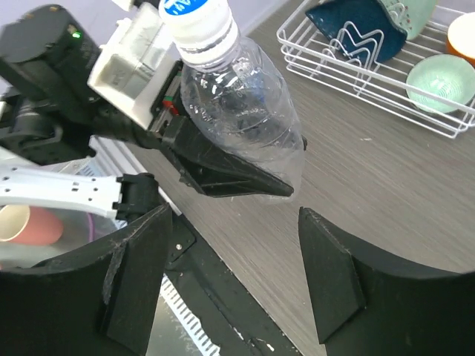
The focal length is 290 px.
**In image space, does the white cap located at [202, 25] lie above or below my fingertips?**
above

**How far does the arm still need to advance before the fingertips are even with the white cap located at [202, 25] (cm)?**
4.6 cm

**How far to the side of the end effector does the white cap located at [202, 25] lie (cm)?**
1.3 cm left

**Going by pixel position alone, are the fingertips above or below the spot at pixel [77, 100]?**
below

